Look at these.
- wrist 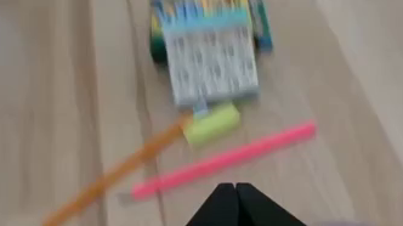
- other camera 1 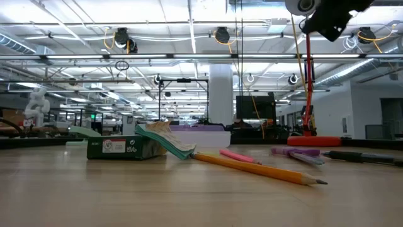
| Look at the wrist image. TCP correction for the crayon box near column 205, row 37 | left: 0.002 meters, up: 0.011 meters |
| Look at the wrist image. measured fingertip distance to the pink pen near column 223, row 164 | 0.214 meters |
